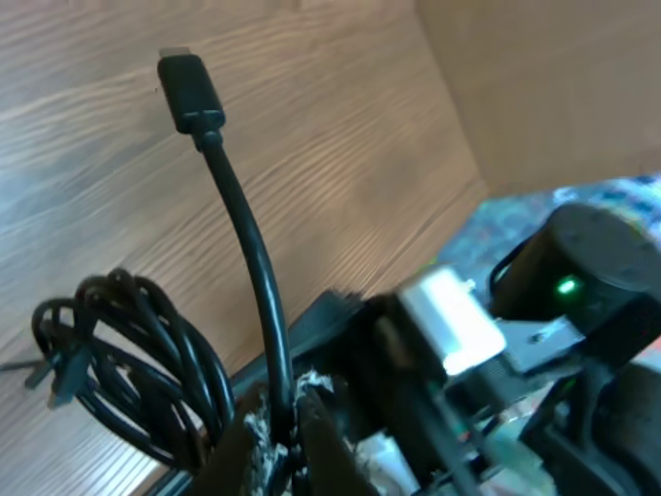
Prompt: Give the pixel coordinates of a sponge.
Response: I can't tell, because I don't see any sponge.

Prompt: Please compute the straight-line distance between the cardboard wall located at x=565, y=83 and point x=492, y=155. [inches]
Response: 6.6 inches

